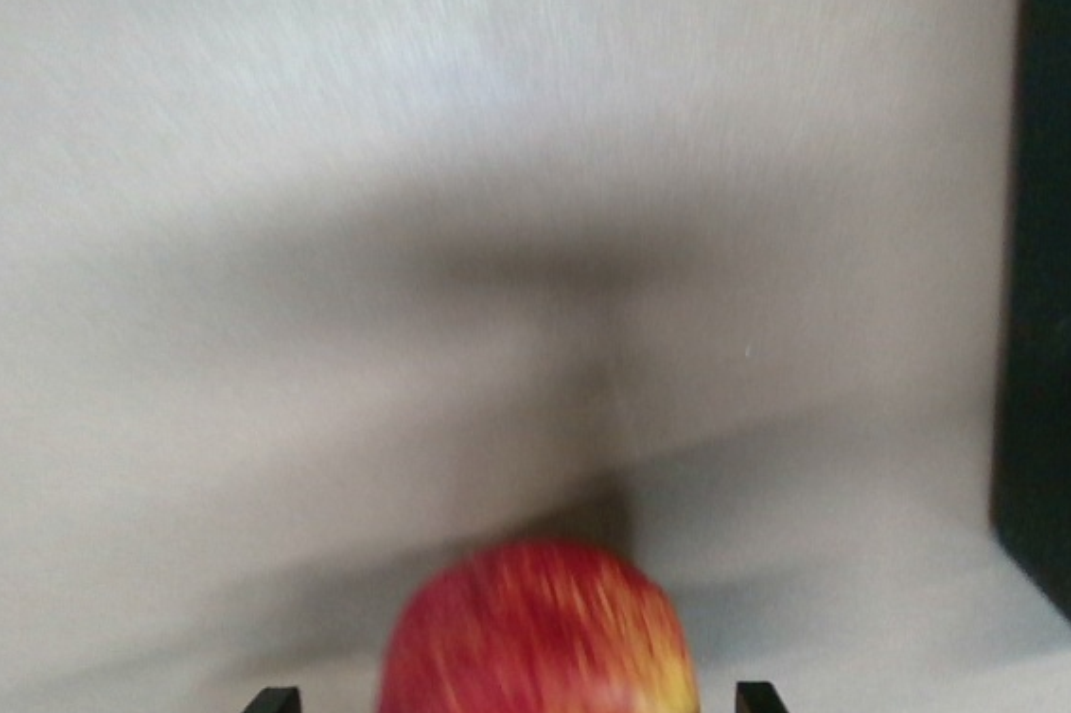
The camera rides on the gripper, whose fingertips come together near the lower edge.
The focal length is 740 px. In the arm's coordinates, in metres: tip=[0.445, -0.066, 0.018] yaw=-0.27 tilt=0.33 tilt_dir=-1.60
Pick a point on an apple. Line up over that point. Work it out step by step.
Apple: pixel (536, 710)
Spot straight below the gripper: (523, 701)
Offset right in the picture: about 0.003 m
Offset up in the picture: about 0.025 m
Picture right, in the arm's axes = (cos(yaw), sin(yaw)) = (cos(-0.27), sin(-0.27)) = (0.964, -0.267)
Picture up, in the arm's axes = (-sin(yaw), cos(yaw)) = (0.267, 0.964)
Move = offset right * picture right + offset up * picture up = 0.003 * (0.964, -0.267) + 0.025 * (0.267, 0.964) = (0.010, 0.023) m
Goal = tip + move = (0.445, -0.066) + (0.010, 0.023) = (0.455, -0.043) m
Length of the move = sqrt(0.010^2 + 0.023^2) = 0.025 m
Lined up before the move (within 0.02 m)? 0.025 >= 0.02, so no
